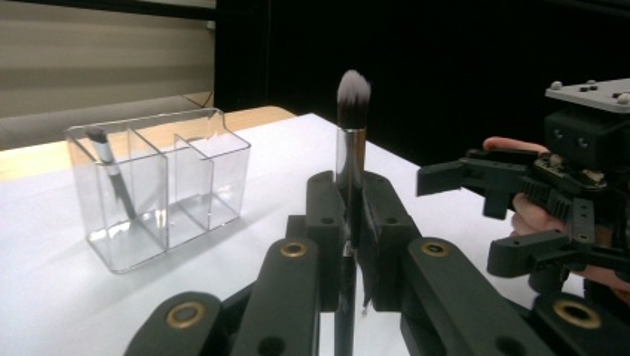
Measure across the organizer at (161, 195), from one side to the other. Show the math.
Physical span ≈ 11.4 cm
Edges: (153, 115), (178, 245)
Span in the image = sqrt((178 - 153)^2 + (245 - 115)^2) = 132 px
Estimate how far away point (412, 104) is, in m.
1.046
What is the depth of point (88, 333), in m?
0.209
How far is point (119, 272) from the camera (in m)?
0.252
